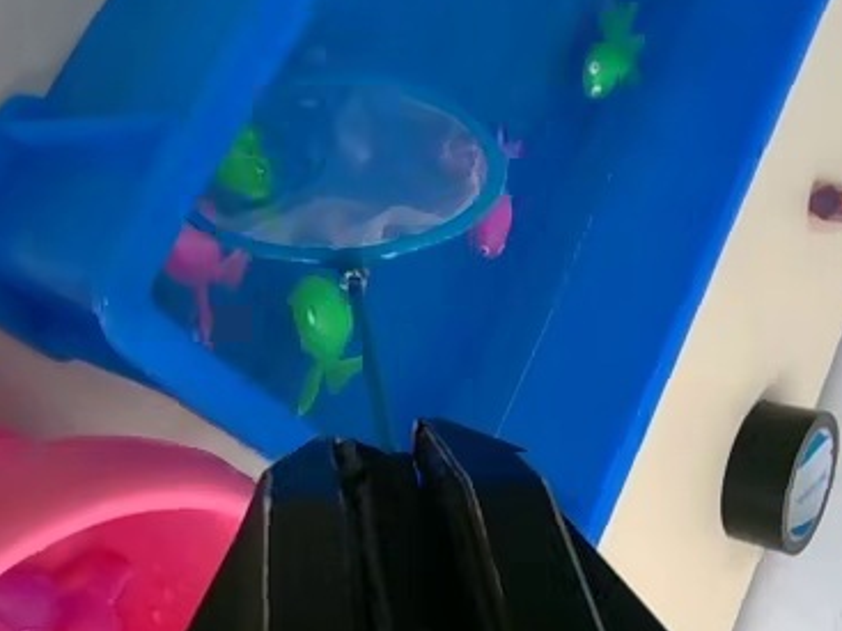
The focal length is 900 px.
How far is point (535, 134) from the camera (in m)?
0.30
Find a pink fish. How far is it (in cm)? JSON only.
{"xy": [196, 265], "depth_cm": 22.0}
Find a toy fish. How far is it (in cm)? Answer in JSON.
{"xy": [258, 180], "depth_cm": 20.1}
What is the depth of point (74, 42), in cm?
19.9
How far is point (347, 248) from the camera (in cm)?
18.7
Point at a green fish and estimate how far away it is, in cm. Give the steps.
Location: (613, 58)
Opposite edges: (608, 92), (620, 8)
Size in pixels = √((620 − 608)² + (92 − 8)²) = 85 px
True size ≈ 3.2 cm
Depth = focal length × true size / size in pixels = 900 × 3.2 / 85 = 33.9 cm
